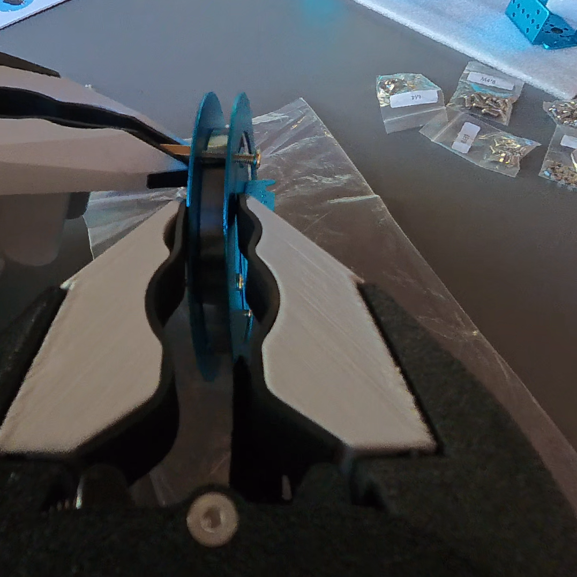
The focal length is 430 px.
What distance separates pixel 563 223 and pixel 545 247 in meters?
0.023

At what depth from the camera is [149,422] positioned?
69 mm

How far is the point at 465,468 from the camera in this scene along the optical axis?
6.9 cm

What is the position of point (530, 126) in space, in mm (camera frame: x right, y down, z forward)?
(156, -111, 310)

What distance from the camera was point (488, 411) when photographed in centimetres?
7.7

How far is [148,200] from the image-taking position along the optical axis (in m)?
0.263

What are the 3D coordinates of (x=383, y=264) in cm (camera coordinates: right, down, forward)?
(4.9, -1.6, 25.4)

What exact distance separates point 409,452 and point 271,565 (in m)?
0.027

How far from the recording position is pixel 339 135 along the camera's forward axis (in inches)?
11.69

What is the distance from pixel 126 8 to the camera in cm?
35.5

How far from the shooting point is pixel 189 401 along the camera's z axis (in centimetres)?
21.2

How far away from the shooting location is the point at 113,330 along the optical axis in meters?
0.080

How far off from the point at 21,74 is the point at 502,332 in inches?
9.80

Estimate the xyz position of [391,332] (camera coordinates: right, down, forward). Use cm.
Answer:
(1.8, 0.8, 8.8)

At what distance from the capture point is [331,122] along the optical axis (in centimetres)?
30.3
